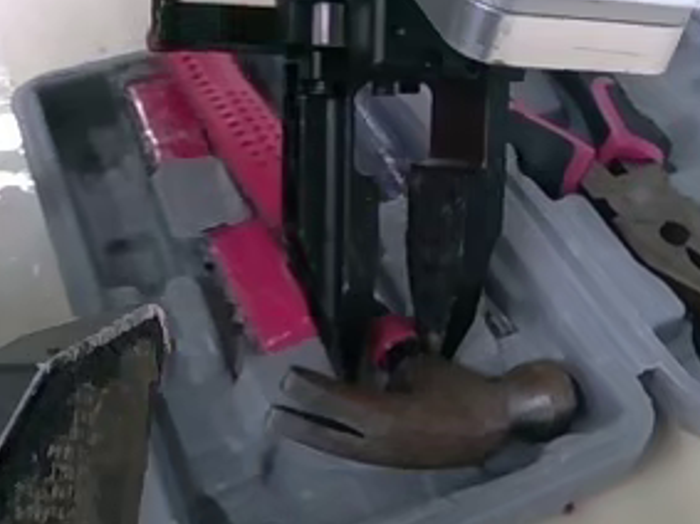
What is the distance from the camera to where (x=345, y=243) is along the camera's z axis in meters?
0.22

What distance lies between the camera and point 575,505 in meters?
0.23

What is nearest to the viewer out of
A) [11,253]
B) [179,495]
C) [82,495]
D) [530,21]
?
[82,495]

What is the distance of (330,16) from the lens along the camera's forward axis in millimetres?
199

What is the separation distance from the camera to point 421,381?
224 millimetres

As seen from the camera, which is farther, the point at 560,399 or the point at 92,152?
the point at 92,152

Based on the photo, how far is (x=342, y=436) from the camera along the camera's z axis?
0.707 ft

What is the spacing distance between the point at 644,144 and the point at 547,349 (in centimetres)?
8.4

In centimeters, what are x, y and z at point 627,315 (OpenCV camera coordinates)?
(7.1, 1.3, 24.5)

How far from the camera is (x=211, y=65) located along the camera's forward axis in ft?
1.04

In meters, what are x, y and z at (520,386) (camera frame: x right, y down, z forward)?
(0.041, 0.030, 0.229)

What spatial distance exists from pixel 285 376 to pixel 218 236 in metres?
0.06

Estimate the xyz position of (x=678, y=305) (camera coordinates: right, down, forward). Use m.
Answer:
(0.086, 0.011, 0.250)

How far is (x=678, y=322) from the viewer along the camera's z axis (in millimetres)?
248

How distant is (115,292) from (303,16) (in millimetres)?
96

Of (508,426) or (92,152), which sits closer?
(508,426)

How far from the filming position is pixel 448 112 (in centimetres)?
22.4

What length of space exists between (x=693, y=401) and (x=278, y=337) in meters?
0.10

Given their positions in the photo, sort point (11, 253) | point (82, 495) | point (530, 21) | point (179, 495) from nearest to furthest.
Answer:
point (82, 495) < point (530, 21) < point (179, 495) < point (11, 253)

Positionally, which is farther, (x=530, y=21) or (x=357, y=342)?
(x=357, y=342)

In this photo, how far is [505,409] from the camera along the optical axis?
0.22 metres

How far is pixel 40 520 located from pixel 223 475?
159mm

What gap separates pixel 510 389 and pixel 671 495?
1.82 inches
